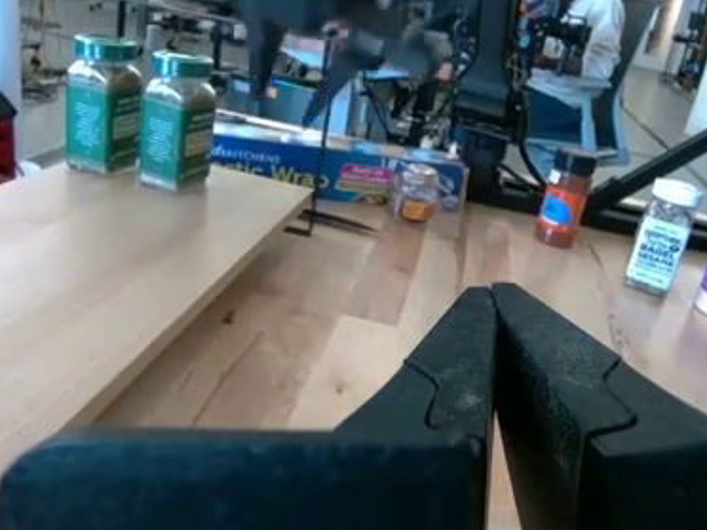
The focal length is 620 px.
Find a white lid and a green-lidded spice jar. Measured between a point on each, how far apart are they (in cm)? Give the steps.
White lid: at (679, 192), depth ≈ 58.1 cm
Green-lidded spice jar: at (105, 76), depth ≈ 46.7 cm
Offset across the image ≈ 49.1 cm
Depth offset = 58.1 - 46.7 = 11.4 cm
Distance = sqrt(offset across the image^2 + depth offset^2) = sqrt(49.1^2 + 11.4^2) = 50.4 cm
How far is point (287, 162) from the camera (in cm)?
65.8
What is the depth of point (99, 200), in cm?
45.5
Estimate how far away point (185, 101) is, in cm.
46.8
